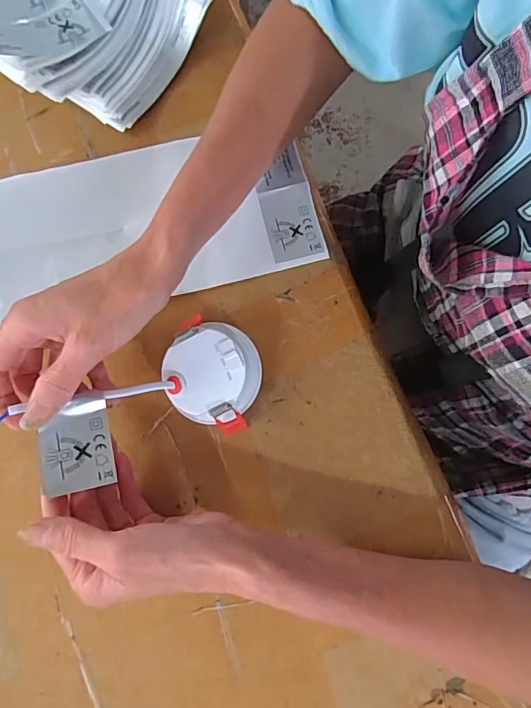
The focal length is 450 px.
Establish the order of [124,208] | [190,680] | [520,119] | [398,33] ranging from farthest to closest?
[124,208] → [190,680] → [398,33] → [520,119]

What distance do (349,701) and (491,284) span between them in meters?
0.282

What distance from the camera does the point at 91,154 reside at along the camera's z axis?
37.0 cm

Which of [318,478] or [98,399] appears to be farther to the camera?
[318,478]

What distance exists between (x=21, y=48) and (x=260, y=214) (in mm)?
210

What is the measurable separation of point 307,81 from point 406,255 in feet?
0.533

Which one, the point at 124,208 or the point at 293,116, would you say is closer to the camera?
the point at 293,116

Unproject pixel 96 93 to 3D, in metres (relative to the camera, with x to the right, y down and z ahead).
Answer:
(-0.135, -0.209, 0.363)

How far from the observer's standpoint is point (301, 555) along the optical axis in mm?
271

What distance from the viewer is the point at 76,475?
274mm

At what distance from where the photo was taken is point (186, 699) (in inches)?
11.91

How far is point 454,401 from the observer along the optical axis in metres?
0.394

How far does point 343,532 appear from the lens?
1.052 feet

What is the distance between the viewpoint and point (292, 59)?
0.292 meters

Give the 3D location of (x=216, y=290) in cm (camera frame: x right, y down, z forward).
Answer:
(-3.8, -4.9, 35.1)

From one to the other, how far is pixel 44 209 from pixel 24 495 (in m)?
0.216

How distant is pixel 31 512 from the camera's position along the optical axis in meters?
0.314

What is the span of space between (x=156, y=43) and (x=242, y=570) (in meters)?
0.402

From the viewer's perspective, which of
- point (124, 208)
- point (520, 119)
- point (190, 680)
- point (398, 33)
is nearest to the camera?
point (520, 119)

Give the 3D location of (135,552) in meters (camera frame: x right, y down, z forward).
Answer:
(-0.068, 0.105, 0.238)

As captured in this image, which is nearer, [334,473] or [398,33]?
[398,33]

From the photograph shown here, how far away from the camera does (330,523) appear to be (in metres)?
0.322

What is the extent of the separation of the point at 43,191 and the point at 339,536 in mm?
347
